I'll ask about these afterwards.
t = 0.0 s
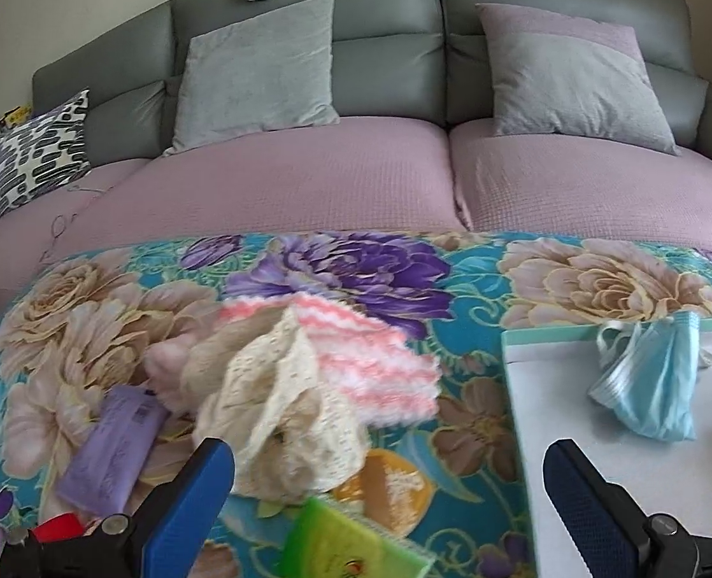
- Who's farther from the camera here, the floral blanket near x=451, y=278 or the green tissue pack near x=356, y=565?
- The floral blanket.
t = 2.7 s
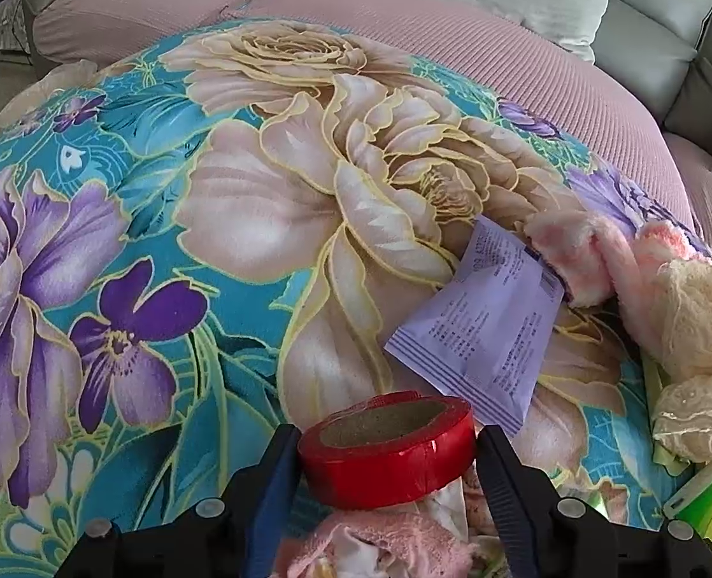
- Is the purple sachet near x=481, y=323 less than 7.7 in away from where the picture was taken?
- Yes.
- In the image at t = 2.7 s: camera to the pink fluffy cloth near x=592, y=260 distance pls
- Approx. 6.9 in.
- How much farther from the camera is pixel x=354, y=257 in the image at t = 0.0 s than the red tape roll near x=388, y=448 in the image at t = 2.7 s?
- 10.9 in.
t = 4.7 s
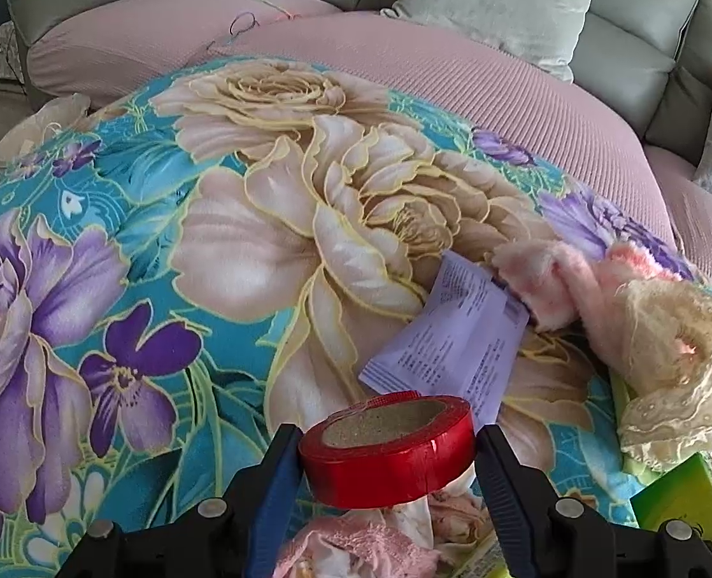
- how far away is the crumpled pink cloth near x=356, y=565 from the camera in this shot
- Approx. 4.0 in.
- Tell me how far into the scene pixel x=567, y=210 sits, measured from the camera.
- Approx. 11.9 in.
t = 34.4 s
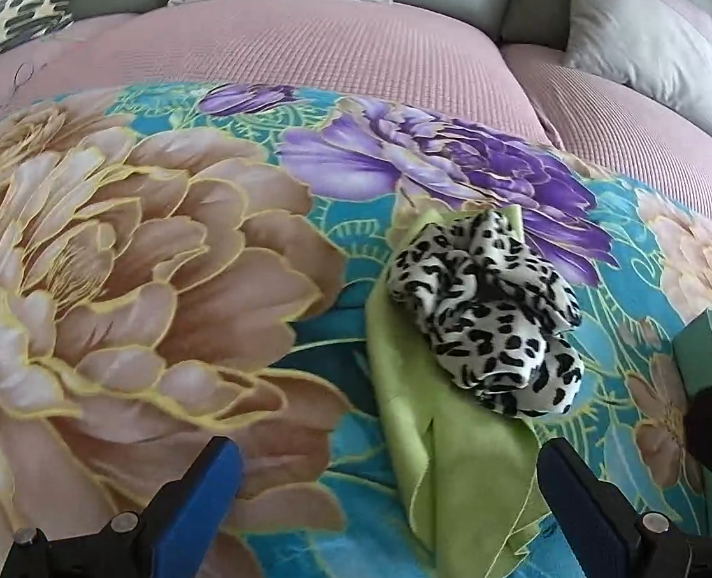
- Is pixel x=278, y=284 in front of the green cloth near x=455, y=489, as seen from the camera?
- No.
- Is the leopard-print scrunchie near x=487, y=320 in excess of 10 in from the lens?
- No.
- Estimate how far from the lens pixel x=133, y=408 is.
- Approx. 4.6 in.
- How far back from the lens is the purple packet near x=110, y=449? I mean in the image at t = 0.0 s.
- Approx. 8.0 in.
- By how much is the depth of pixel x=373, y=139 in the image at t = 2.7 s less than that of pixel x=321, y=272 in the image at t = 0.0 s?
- 4.7 in.
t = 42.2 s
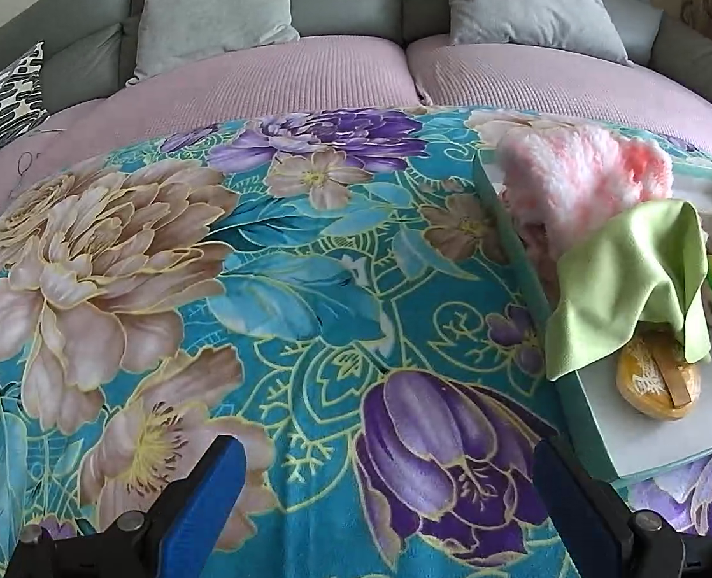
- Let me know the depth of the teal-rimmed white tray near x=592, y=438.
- Approx. 4.9 in.
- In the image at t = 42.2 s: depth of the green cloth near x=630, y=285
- Approx. 5.0 in.
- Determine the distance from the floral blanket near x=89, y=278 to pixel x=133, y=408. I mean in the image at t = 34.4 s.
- Approx. 2.7 in.
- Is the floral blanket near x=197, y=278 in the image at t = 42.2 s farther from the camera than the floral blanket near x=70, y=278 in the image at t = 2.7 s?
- Yes.
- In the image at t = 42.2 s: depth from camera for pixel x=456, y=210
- Approx. 10.2 in.
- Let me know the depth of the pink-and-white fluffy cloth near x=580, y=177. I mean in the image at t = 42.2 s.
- Approx. 5.9 in.
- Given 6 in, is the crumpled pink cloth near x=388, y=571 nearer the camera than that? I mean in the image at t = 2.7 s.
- Yes.
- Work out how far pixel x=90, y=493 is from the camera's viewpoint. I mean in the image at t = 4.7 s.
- Approx. 4.7 in.
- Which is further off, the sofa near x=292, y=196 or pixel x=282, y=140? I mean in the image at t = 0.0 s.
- Pixel x=282, y=140.
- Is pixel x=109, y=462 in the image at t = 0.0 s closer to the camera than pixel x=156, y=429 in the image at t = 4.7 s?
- No.
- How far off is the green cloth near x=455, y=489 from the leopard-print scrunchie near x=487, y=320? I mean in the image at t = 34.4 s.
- Approx. 2.1 in.
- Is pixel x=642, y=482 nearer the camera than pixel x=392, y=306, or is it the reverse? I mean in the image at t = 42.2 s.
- Pixel x=642, y=482.
